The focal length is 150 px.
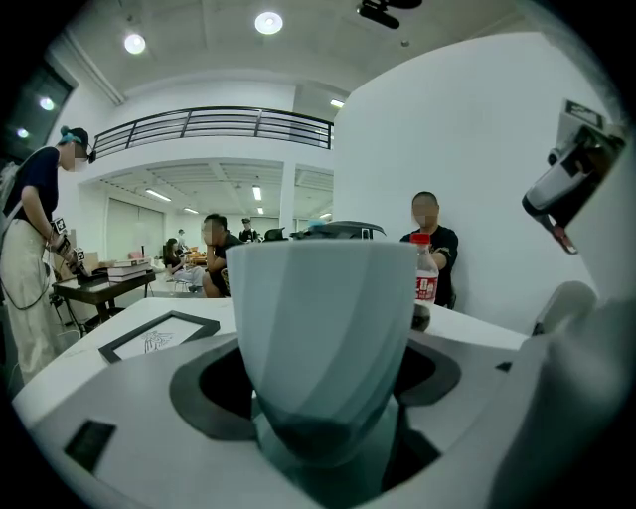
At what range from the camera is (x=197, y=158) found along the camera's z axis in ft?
6.270

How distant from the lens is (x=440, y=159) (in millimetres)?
880

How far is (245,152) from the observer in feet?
7.129

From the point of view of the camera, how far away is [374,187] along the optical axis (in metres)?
1.652

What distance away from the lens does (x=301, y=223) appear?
6207mm

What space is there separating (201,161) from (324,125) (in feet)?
8.619

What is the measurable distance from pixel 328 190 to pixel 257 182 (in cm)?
194.1

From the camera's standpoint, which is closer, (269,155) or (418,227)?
(418,227)

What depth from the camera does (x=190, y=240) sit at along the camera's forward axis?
525.4 centimetres

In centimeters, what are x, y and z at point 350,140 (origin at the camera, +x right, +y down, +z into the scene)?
(52.4, -189.7, 208.6)

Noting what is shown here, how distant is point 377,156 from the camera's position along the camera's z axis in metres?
1.563

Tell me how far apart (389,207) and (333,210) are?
4.440ft

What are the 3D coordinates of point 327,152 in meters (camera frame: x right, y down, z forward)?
(0.178, -2.050, 2.629)

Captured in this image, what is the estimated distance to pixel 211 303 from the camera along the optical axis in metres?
0.300

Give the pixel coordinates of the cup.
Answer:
(327, 319)

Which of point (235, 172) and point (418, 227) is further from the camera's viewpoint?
point (235, 172)

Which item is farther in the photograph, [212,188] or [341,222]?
[212,188]

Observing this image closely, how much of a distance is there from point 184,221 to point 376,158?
24.019 feet
